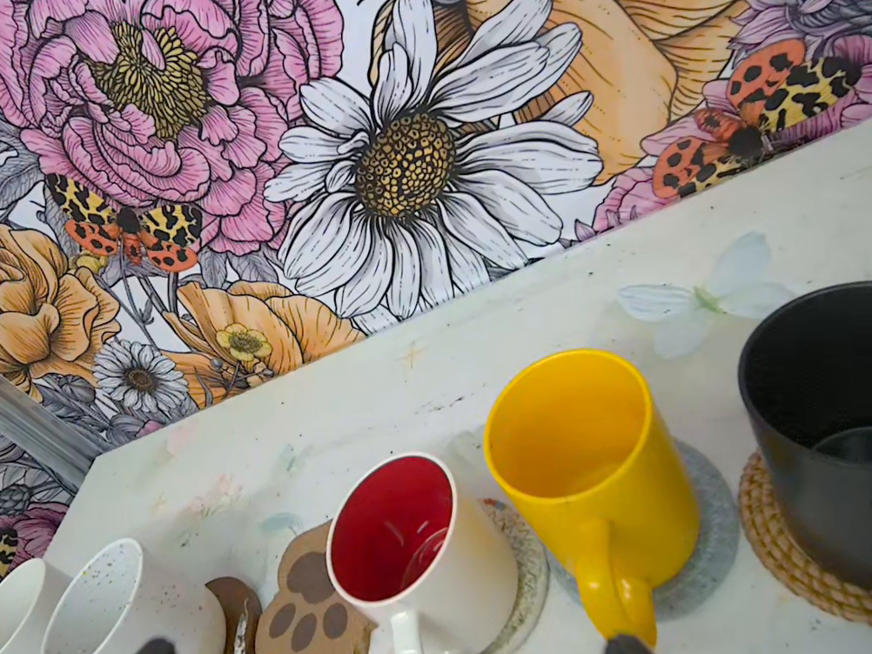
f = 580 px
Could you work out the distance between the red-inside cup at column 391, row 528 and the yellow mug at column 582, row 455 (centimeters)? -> Straight line: 12.2 cm.
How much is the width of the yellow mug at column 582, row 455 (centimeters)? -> I'd say 7.0 cm.
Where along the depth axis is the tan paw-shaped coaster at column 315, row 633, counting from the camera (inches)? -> It's 15.8 in away.
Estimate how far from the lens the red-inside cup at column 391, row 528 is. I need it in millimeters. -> Looks like 359 mm.
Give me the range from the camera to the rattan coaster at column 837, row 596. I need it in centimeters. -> I'd estimate 25.7 cm.
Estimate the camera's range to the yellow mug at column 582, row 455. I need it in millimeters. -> 342 mm from the camera.
